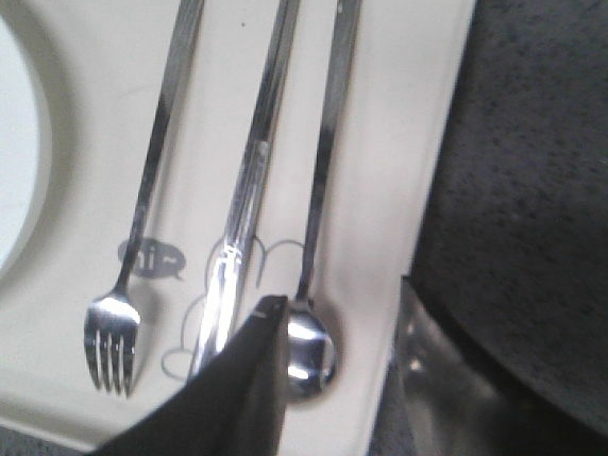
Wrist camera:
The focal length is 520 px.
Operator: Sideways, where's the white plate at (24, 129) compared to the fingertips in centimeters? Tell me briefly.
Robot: Estimate: 14.3 centimetres left.
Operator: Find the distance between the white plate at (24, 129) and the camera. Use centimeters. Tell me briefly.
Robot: Somewhere near 23.6 centimetres.
